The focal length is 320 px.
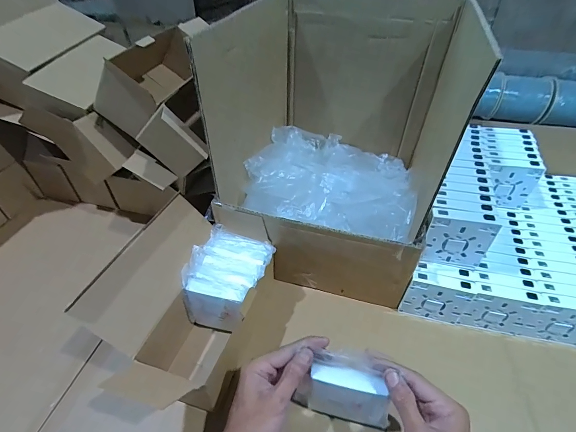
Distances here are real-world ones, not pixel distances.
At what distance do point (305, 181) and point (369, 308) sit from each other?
9.85 inches

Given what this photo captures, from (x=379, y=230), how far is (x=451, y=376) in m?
0.251

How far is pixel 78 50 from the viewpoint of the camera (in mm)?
605

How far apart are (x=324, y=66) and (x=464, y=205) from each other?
0.344 metres

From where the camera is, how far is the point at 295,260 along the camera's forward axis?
1.664ft

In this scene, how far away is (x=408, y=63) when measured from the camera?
540 millimetres

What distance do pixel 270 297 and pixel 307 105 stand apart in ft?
1.241

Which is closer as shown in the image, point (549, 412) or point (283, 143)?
point (549, 412)

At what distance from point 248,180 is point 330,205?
15.3cm

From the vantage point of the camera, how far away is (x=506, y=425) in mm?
386

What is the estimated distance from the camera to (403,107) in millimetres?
595

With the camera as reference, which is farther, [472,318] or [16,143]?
[16,143]

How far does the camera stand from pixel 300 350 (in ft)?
1.116

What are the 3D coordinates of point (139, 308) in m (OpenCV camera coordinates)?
(-0.189, 0.117, 0.400)

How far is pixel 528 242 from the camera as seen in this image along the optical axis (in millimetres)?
507

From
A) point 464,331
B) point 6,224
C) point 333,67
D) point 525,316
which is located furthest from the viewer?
point 6,224

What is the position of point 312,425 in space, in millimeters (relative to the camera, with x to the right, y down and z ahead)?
(30, 257, 388)

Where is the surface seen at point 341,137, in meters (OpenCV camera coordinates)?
(0.111, -0.163, 0.653)

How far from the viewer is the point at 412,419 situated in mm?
290

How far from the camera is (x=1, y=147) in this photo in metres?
0.604

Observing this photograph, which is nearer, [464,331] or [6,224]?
[464,331]

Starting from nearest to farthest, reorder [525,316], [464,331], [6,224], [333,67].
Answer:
[525,316] → [464,331] → [333,67] → [6,224]

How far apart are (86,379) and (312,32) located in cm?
63.1
